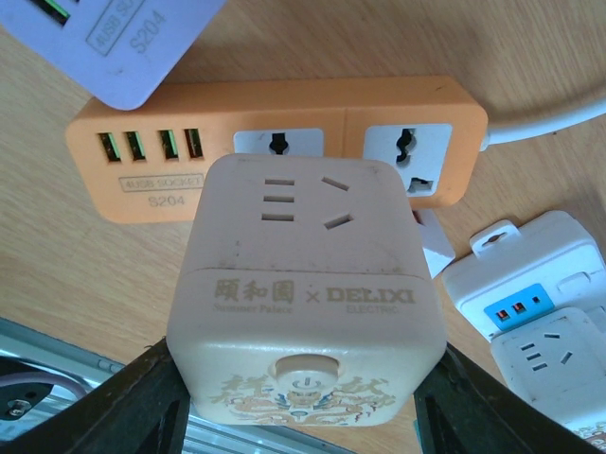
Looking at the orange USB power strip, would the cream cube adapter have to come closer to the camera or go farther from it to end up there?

farther

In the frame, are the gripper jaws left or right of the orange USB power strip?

right

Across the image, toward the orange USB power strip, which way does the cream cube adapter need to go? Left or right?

left

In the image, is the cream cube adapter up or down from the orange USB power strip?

down

